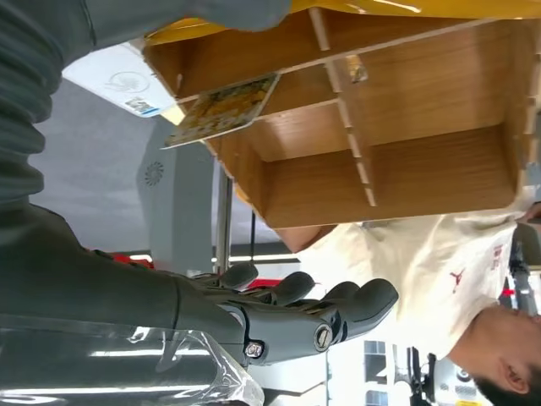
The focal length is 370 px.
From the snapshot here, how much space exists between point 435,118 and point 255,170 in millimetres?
149

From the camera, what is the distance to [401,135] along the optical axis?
287 mm

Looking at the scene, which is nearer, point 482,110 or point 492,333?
point 482,110

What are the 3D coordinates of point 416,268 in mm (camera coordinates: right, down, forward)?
(296, 133, 723)

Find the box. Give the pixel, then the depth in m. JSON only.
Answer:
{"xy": [434, 161], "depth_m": 0.275}

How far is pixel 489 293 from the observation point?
2.624 ft

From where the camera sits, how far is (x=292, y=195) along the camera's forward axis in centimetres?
31.4

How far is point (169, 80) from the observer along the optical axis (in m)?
0.22

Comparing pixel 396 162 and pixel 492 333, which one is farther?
pixel 492 333

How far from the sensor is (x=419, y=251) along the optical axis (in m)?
0.72

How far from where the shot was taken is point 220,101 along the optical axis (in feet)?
0.68

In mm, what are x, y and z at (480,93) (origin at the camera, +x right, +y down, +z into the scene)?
(146, -76, 247)

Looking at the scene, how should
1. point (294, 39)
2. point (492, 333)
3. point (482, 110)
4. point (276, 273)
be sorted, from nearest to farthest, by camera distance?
point (294, 39) < point (482, 110) < point (492, 333) < point (276, 273)

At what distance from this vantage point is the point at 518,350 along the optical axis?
27.17 inches

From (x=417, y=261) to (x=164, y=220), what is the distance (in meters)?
0.80

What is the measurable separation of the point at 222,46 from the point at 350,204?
5.87 inches

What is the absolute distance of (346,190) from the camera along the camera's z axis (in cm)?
29.4

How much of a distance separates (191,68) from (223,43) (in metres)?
0.03
